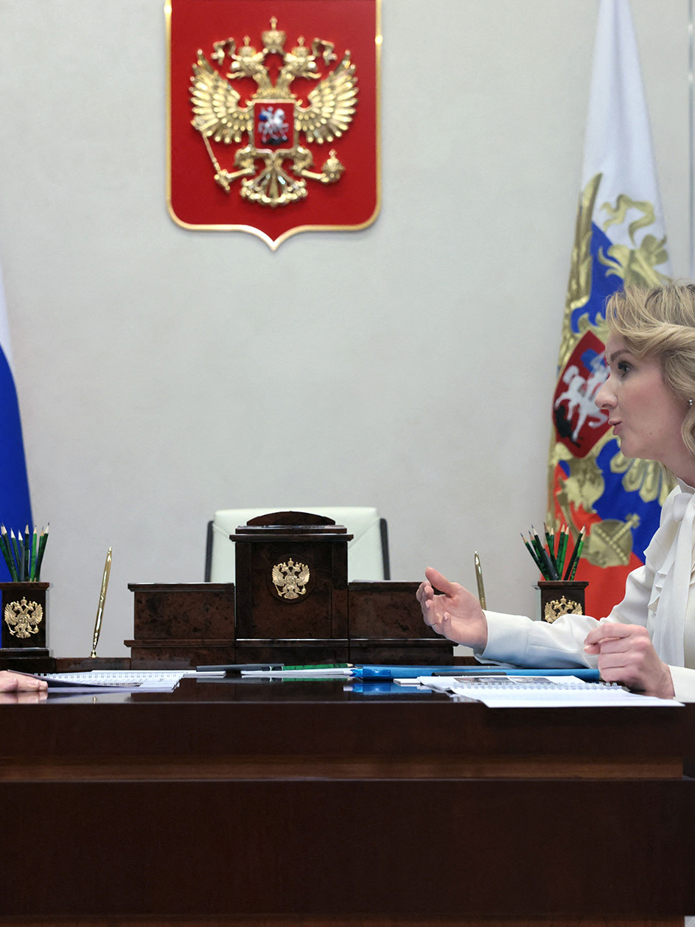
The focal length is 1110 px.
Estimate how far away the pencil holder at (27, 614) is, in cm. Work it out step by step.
Endpoints: (24, 581), (24, 655)
Physical size ~ 14.8 cm
Apparent size = 655 - 581 = 74 px
Depth = focal length * physical size / apparent size = 1110 * 14.8 / 74 = 222.0 cm
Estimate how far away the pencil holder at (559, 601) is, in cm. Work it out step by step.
Endpoints: (536, 583), (588, 583)
Physical size ~ 11.6 cm
Apparent size = 588 - 536 = 52 px
Depth = focal length * physical size / apparent size = 1110 * 11.6 / 52 = 247.6 cm
